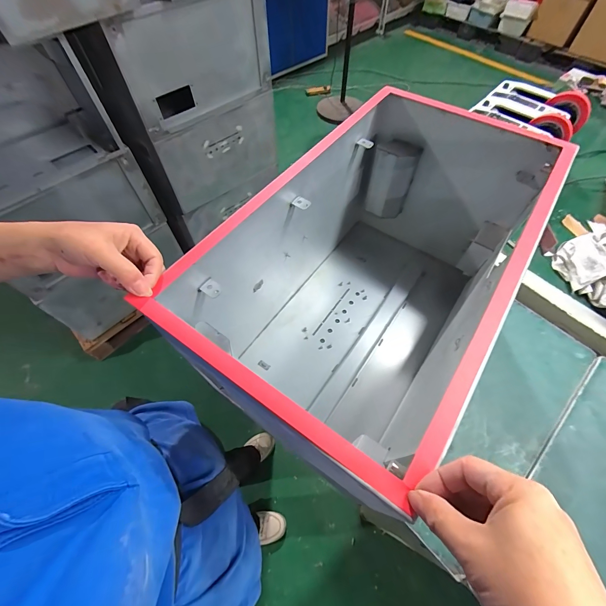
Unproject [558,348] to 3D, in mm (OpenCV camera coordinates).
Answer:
(514, 92, 605)

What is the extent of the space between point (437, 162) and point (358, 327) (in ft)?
1.128

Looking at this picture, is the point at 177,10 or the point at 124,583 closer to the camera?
the point at 124,583

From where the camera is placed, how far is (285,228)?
0.480 m

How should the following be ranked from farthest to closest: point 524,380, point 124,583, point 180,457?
point 524,380 > point 180,457 > point 124,583

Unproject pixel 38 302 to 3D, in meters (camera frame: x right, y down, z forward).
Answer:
(-0.901, -0.001, 1.024)

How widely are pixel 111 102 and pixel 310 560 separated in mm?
1591

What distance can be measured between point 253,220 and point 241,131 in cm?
98.5

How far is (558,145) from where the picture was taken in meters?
0.432

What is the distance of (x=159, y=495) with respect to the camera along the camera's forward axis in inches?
10.66

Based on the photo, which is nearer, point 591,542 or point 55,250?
point 55,250

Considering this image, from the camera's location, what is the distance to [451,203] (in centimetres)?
59.8

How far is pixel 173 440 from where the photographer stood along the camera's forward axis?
1.335 feet

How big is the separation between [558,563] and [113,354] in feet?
5.060

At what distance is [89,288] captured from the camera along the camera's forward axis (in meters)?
1.147

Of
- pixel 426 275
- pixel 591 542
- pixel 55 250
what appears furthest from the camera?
pixel 426 275

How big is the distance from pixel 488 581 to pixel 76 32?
1244 mm

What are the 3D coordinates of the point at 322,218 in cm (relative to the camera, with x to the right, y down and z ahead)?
(3.7, -16.6, 59.0)

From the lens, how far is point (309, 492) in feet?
3.555

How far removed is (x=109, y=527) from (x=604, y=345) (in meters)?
0.843

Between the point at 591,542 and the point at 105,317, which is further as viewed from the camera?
the point at 105,317

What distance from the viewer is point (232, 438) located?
121.6 centimetres

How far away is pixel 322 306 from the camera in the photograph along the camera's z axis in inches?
25.54
